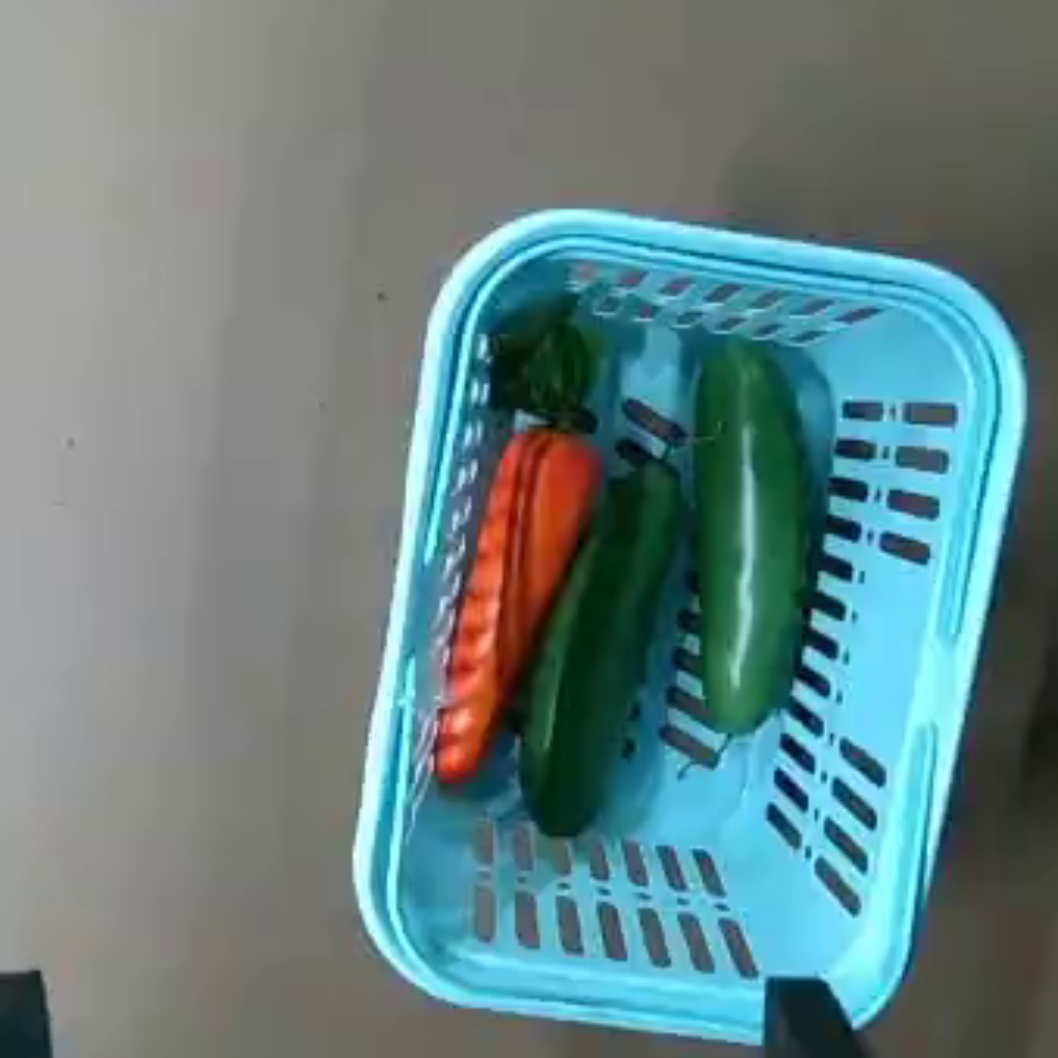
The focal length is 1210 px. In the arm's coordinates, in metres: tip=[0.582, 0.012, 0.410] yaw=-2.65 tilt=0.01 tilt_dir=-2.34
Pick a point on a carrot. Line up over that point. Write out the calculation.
Carrot: pixel (504, 591)
Where the gripper would land: (459, 596)
Offset right in the image ≈ 0.018 m
Offset up in the image ≈ 0.000 m
Image right, in the arm's axes = (cos(yaw), sin(yaw)) = (cos(-2.65), sin(-2.65)) = (-0.882, -0.472)
Image up, in the arm's axes = (-sin(yaw), cos(yaw)) = (0.472, -0.882)
Move = offset right × image right + offset up × image up = 0.018 × (-0.882, -0.472) + 0.000 × (0.472, -0.882) = (-0.016, -0.008) m
New position = tip + move = (0.582, 0.012) + (-0.016, -0.008) = (0.566, 0.004) m
Length of the move = √((-0.016)² + (-0.008)²) = 0.018 m
Already lined up (within 0.02 m)? 0.018 < 0.02, so yes
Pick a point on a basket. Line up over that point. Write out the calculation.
Basket: pixel (691, 616)
Where the gripper would land: (459, 596)
Offset right in the image ≈ 0.106 m
Offset up in the image ≈ -0.017 m
Image right, in the arm's axes = (cos(yaw), sin(yaw)) = (cos(-2.65), sin(-2.65)) = (-0.882, -0.472)
Image up, in the arm's axes = (-sin(yaw), cos(yaw)) = (0.472, -0.882)
Move = offset right × image right + offset up × image up = 0.106 × (-0.882, -0.472) + (-0.017) × (0.472, -0.882) = (-0.102, -0.035) m
New position = tip + move = (0.582, 0.012) + (-0.102, -0.035) = (0.480, -0.023) m
Length of the move = √((-0.102)² + (-0.035)²) = 0.108 m
Already lined up (within 0.02 m)? 0.108 ≥ 0.02, so no
